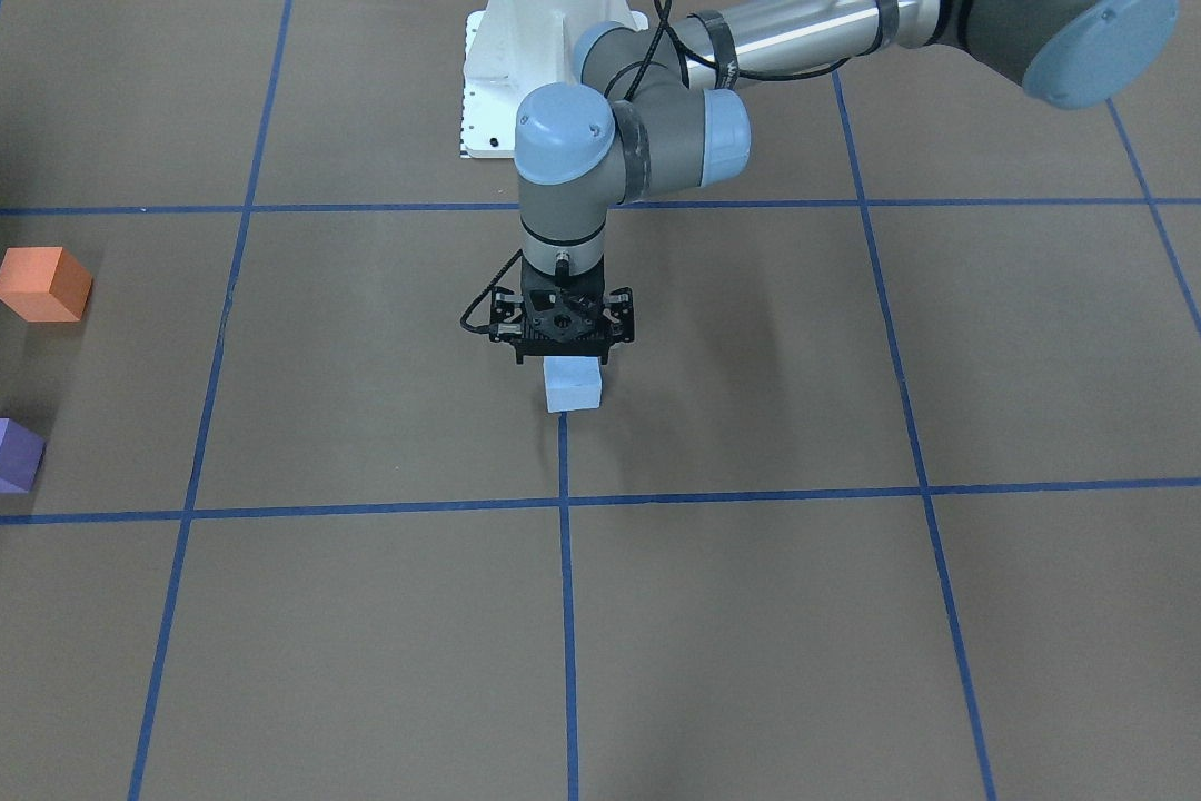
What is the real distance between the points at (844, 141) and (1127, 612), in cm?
67.6
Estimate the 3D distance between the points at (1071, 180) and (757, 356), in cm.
54.2
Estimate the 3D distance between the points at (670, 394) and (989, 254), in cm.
47.9
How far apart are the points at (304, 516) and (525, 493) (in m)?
0.23
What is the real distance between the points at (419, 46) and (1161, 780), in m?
1.25
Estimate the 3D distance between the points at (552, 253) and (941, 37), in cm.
46.6
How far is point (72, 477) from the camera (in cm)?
81.7
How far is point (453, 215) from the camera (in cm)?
98.2
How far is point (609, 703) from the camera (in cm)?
75.2
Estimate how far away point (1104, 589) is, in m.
0.82
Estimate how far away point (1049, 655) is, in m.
0.79
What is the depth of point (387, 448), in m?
0.85
